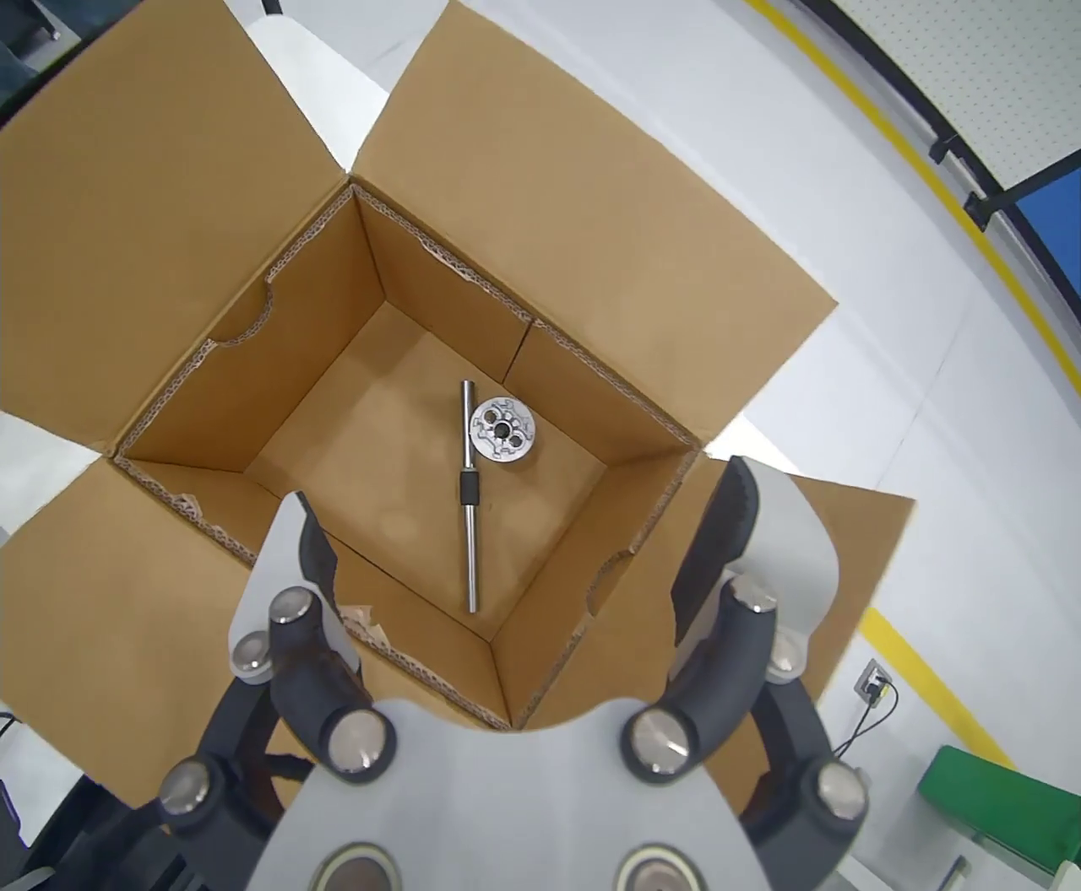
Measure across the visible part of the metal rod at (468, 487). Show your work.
Actual size: about 22.4 cm
Edges: (465, 380), (473, 612)
Apparent size = sqrt((473 - 465)^2 + (612 - 380)^2) = 232 px
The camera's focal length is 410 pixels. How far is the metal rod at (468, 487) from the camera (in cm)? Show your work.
Depth = focal length * actual size / apparent size = 410 * 22.4 / 232 = 39.6 cm
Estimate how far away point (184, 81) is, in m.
0.189
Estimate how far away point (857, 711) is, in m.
1.181
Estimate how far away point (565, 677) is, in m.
0.268
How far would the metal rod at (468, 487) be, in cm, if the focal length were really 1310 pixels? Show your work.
Depth = focal length * actual size / apparent size = 1310 * 22.4 / 232 = 126.5 cm
